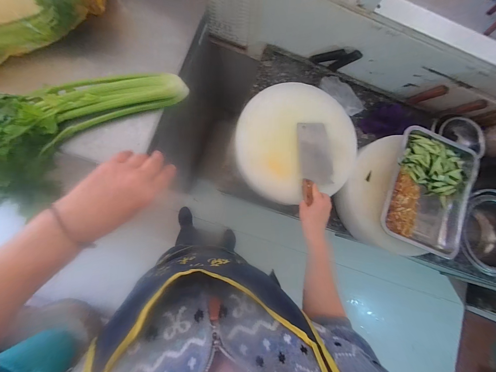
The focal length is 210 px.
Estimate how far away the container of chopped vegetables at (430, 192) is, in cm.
63.3
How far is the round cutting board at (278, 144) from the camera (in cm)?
63.6
